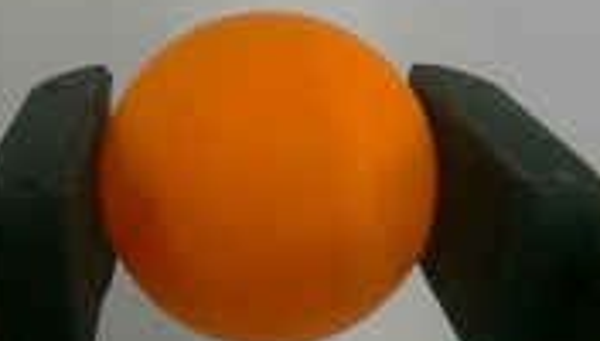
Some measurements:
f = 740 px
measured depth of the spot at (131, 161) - 9 cm
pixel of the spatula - Can't see any spatula
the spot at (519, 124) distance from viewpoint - 9 cm
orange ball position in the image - (267, 199)
